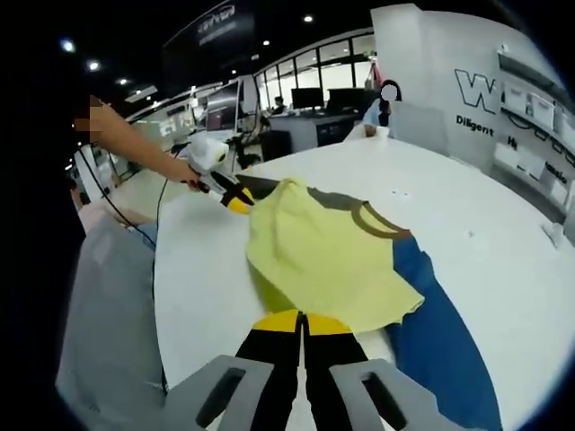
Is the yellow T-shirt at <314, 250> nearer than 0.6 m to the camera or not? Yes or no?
yes
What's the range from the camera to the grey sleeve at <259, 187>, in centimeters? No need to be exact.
54 cm
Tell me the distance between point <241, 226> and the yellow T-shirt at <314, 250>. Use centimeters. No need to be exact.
18 cm
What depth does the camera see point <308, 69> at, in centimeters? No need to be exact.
355 cm
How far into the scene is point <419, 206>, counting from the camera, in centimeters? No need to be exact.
39 cm
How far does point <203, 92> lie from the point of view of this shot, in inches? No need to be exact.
179 in
